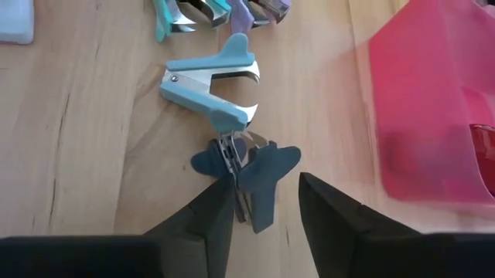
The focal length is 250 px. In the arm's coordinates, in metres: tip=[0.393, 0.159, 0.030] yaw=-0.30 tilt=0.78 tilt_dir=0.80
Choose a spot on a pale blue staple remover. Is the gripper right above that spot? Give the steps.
Pale blue staple remover: at (189, 72)
Spot straight below the gripper: (262, 184)
Gap right in the image ≈ -0.033 m
Gap up in the image ≈ 0.064 m
Image right, in the arm's axes = (cos(yaw), sin(yaw)) = (cos(-0.30), sin(-0.30)) = (0.955, -0.296)
Image up, in the arm's axes = (-sin(yaw), cos(yaw)) = (0.296, 0.955)
Move = gap right × image right + gap up × image up = -0.033 × (0.955, -0.296) + 0.064 × (0.296, 0.955) = (-0.013, 0.071) m
New position = tip + move = (0.393, 0.159) + (-0.013, 0.071) = (0.380, 0.230) m
Length of the move = √((-0.013)² + 0.071²) = 0.072 m
Lined up (within 0.02 m)? 0.072 ≥ 0.02, so no
